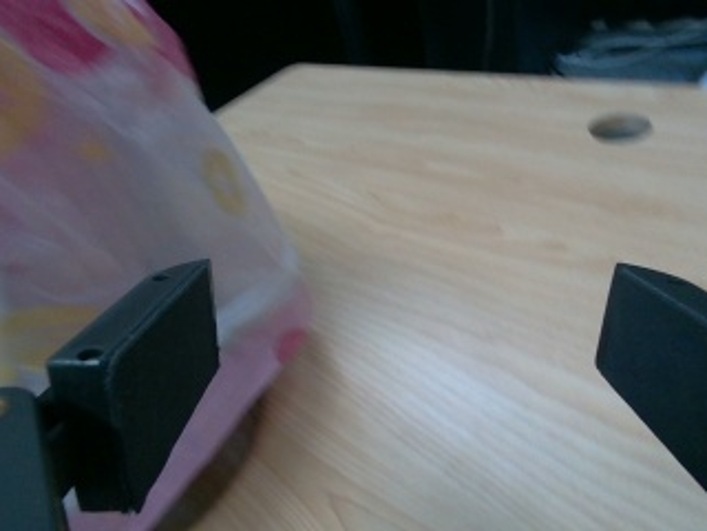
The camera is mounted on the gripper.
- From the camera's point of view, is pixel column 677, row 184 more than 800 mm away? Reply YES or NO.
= NO
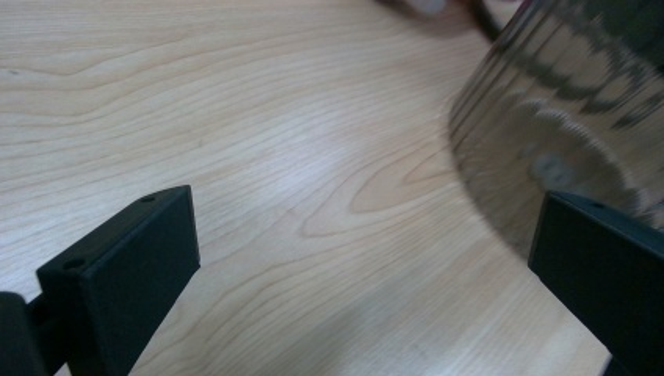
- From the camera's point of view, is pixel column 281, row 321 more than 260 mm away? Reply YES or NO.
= NO
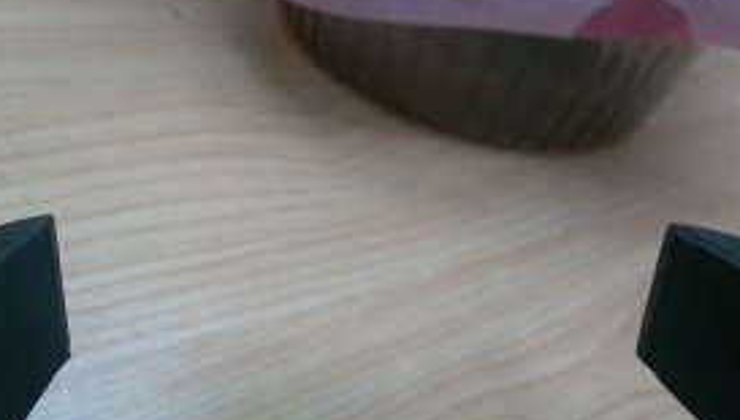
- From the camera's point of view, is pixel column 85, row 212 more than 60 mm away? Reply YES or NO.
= YES
